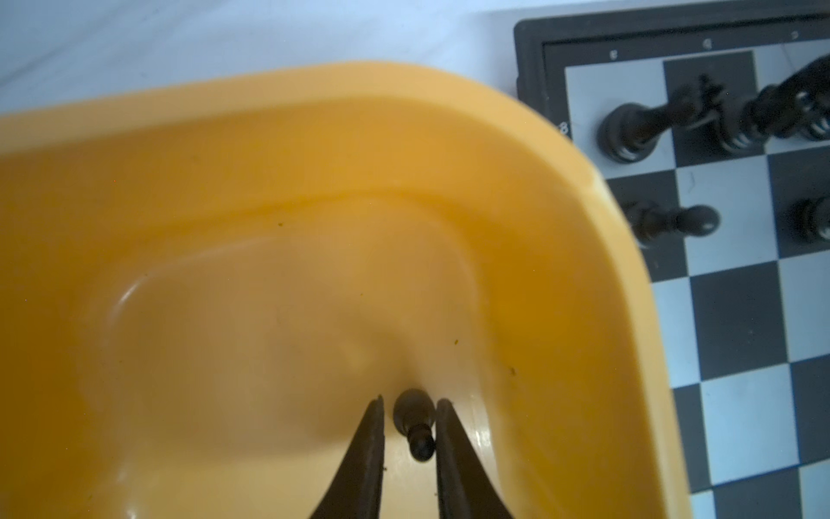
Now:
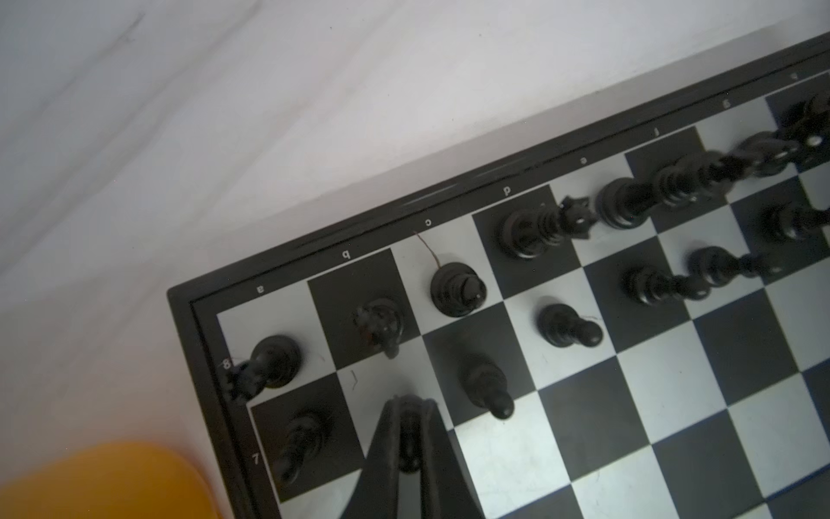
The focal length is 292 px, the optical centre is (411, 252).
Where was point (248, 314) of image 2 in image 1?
[596, 78]
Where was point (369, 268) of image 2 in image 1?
[727, 66]
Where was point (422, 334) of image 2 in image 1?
[767, 153]
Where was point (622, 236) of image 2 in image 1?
out of view
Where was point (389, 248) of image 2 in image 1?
[751, 51]
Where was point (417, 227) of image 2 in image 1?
[784, 36]
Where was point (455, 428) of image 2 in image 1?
[779, 261]
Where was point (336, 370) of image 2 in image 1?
[675, 167]
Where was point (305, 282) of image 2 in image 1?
[660, 61]
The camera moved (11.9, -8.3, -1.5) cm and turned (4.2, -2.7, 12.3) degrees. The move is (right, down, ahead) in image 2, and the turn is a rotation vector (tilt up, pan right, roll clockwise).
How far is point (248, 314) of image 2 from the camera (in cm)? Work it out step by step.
Same point in image 1: (596, 78)
Lens distortion: small, but non-square pixels can throw off triangulation
Estimated depth ≈ 11.4 cm
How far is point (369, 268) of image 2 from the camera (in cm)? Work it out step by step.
Same point in image 1: (727, 66)
Lens distortion: small, but non-square pixels can throw off triangulation
Estimated depth ≈ 11.7 cm
